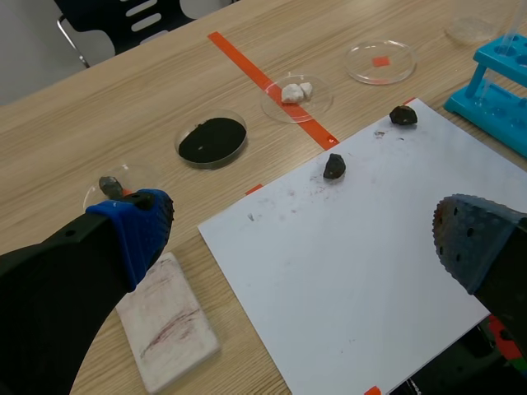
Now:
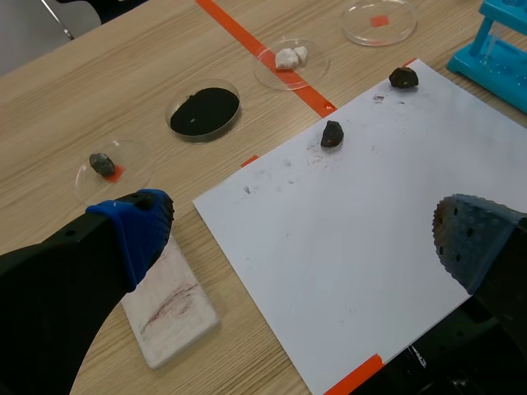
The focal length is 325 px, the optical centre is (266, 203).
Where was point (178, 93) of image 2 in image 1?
[187, 121]
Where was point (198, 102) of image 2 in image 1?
[207, 131]
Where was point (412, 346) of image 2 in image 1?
[411, 380]
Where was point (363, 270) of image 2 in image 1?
[363, 300]
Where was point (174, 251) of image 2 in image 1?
[178, 275]
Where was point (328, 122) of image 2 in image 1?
[331, 154]
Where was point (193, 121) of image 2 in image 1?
[200, 148]
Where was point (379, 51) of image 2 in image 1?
[380, 89]
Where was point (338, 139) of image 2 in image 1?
[340, 171]
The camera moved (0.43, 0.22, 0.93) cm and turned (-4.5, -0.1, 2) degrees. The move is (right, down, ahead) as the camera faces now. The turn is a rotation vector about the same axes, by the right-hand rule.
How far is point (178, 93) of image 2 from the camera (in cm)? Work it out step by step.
Match in image 1: (187, 121)
Lens distortion: small
Without the rotation = (187, 121) rotated by (4.5, 0.1, -2) degrees = (182, 96)
Shift in x = 182 - 178 = 4 px, too small to triangulate
Depth: about 40.0 cm
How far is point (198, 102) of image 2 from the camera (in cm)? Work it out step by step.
Match in image 1: (207, 131)
Lens distortion: small
Without the rotation = (207, 131) rotated by (4.5, 0.1, -2) degrees = (203, 106)
Shift in x = 203 - 198 = 5 px, too small to triangulate
Depth: about 38.4 cm
